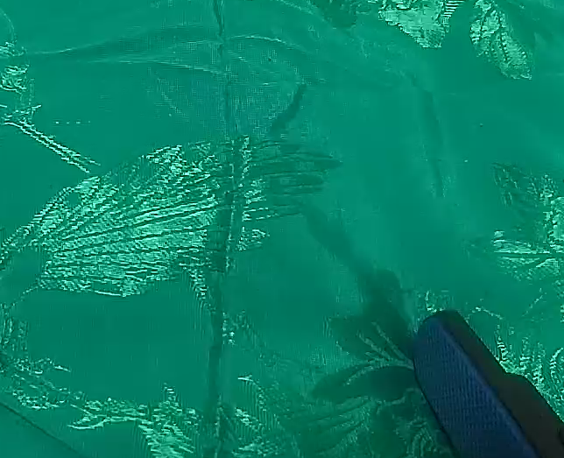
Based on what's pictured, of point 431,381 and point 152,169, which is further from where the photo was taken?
point 152,169

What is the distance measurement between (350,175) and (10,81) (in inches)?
3.34

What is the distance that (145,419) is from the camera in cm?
8.1

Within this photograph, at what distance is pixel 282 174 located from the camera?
11.3 centimetres

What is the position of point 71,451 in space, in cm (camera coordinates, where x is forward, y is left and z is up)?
(7.6, 3.2, -3.7)

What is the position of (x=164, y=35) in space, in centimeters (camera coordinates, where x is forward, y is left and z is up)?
(13.5, 3.1, 5.2)

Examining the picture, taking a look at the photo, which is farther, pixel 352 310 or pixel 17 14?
pixel 17 14

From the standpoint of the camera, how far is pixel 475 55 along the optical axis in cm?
14.3

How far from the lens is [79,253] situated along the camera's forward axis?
0.313ft

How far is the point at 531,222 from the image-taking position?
0.11 m

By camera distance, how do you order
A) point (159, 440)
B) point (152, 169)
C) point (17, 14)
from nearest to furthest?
point (159, 440)
point (152, 169)
point (17, 14)

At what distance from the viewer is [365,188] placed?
0.11m

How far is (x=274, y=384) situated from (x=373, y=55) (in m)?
0.09

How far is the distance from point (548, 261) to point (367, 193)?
44 millimetres

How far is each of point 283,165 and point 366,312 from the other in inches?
1.44

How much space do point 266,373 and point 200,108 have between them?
2.51 inches

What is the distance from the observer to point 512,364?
3.74 inches

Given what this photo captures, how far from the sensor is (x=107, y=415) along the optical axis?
0.261 feet

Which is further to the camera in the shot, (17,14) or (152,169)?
(17,14)

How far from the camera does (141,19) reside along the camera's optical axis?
0.14 metres

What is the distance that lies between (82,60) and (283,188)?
6.3 cm

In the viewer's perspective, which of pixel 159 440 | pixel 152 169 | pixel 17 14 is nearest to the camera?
pixel 159 440

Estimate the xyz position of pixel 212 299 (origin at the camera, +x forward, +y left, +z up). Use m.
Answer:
(0.095, 0.012, -0.013)
